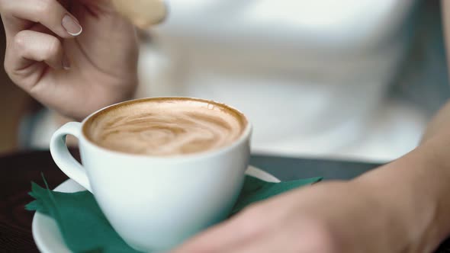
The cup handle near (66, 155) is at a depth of 0.39 meters.
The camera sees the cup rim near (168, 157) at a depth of 0.32 meters.
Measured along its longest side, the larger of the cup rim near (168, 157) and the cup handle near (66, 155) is the cup rim.
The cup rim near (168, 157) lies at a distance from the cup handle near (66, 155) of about 0.09 meters.
